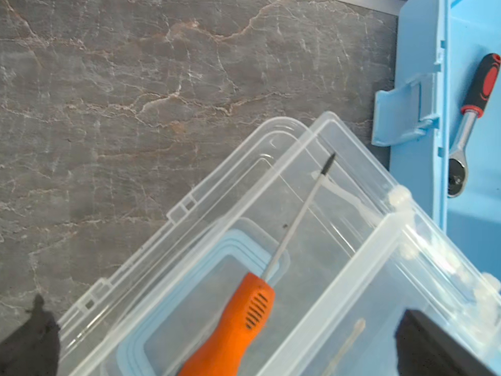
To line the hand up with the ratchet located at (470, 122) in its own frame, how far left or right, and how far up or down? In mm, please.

Move the gripper 233 mm right and 44 mm down.

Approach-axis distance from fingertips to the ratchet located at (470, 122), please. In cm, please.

22.7 cm forward.

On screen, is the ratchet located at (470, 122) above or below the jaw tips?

The ratchet located at (470, 122) appears above the jaw tips in the photo.

